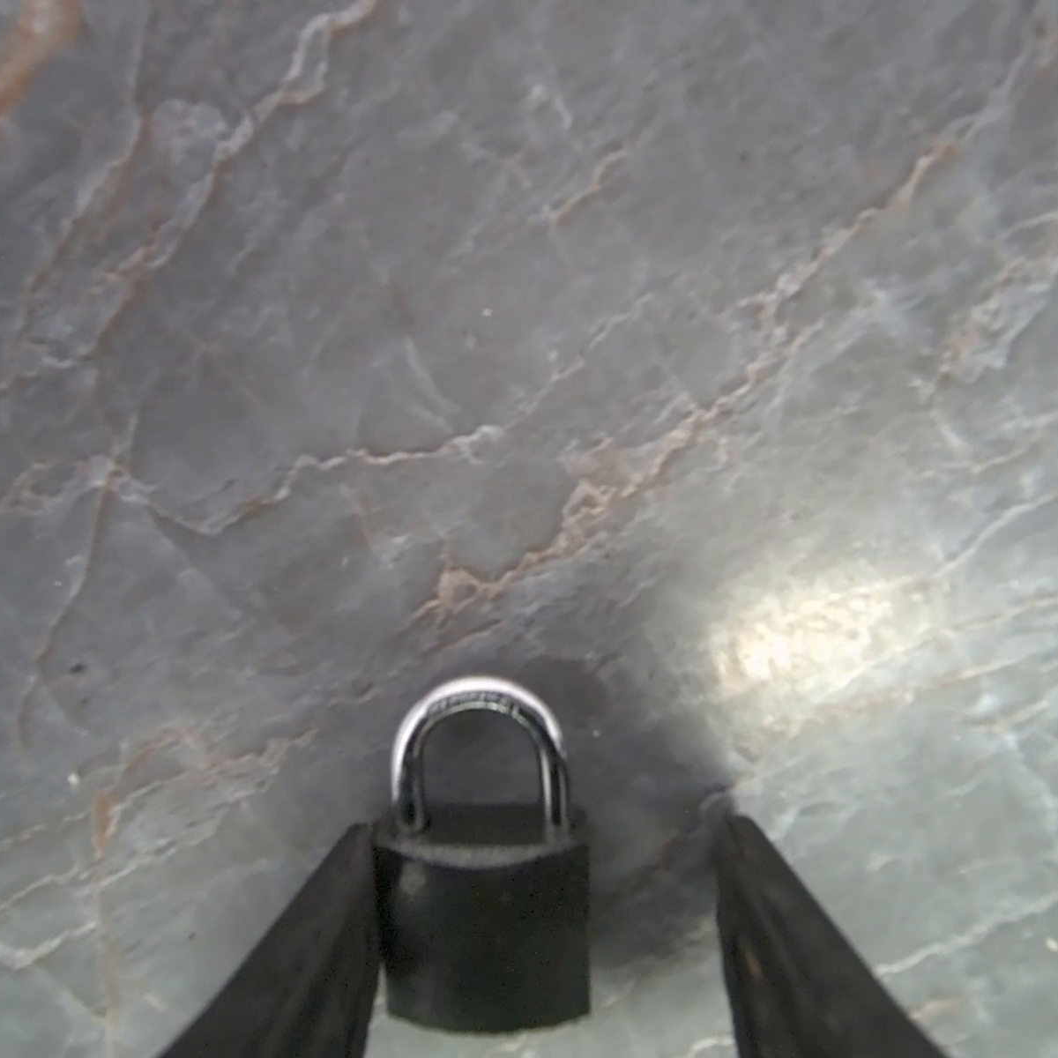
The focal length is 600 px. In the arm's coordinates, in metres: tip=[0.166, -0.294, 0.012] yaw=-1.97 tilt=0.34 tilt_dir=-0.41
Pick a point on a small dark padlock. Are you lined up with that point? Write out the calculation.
Small dark padlock: pixel (478, 868)
Where the gripper would land: (534, 865)
Gap right in the image ≈ -0.007 m
Gap up in the image ≈ 0.007 m
Image right, in the arm's axes = (cos(yaw), sin(yaw)) = (cos(-1.97), sin(-1.97)) = (-0.389, -0.921)
Image up, in the arm's axes = (-sin(yaw), cos(yaw)) = (0.921, -0.389)
Move = gap right × image right + gap up × image up = -0.007 × (-0.389, -0.921) + 0.007 × (0.921, -0.389) = (0.009, 0.004) m
Goal = tip + move = (0.166, -0.294) + (0.009, 0.004) = (0.175, -0.290) m
Length of the move = √(0.009² + 0.004²) = 0.010 m
Lined up (within 0.02 m)? 0.010 < 0.02, so yes
